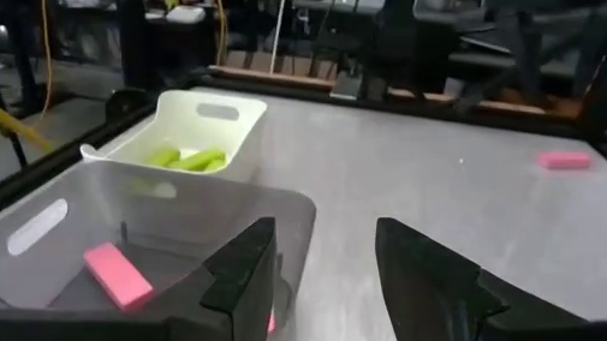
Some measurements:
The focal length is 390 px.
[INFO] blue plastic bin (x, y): Blue plastic bin not visible
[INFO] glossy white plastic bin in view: Yep
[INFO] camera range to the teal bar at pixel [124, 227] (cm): Not in the image
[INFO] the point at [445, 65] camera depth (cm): 103.8
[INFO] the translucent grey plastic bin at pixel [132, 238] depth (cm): 35.1
